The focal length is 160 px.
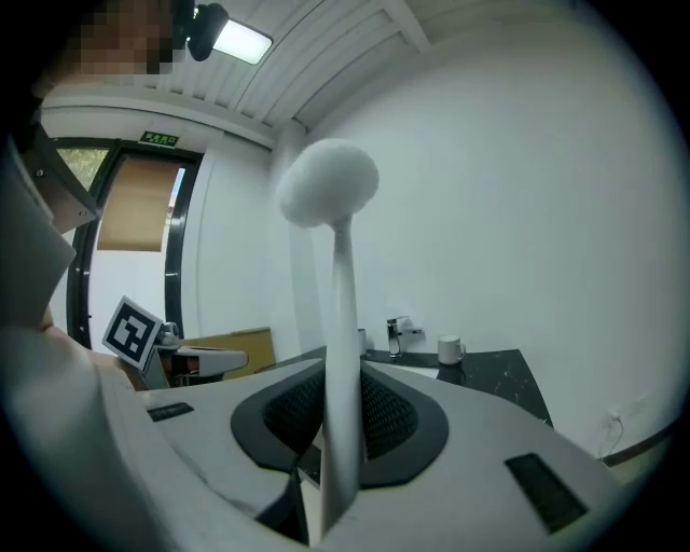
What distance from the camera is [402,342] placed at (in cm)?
75.6

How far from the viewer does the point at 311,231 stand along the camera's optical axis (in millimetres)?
1225

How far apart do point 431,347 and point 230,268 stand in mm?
1377

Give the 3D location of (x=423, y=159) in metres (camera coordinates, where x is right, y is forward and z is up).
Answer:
(0.393, 0.665, 0.588)

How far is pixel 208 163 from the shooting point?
97.9 cm

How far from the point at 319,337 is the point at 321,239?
704 mm

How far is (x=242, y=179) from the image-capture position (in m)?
1.21

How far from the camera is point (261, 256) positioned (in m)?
1.27

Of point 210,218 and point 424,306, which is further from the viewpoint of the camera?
point 210,218

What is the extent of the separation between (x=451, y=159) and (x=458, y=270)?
20.42 inches

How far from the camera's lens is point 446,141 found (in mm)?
576

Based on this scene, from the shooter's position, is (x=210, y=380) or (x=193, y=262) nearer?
(x=210, y=380)

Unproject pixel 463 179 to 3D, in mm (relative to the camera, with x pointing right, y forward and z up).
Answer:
(517, 557, 424)

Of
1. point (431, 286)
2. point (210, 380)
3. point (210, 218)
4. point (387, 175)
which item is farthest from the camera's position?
point (210, 218)

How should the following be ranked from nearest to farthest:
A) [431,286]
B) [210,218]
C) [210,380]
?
1. [210,380]
2. [431,286]
3. [210,218]

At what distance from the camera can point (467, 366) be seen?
0.46 m

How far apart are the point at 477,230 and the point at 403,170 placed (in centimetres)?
47.4

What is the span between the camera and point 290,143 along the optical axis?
1241 mm

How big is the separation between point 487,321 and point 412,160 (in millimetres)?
836

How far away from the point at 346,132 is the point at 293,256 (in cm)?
102.2

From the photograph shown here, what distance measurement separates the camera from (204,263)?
939mm

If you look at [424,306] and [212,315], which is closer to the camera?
[424,306]

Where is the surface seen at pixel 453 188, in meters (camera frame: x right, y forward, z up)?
(0.481, 0.590, 0.391)
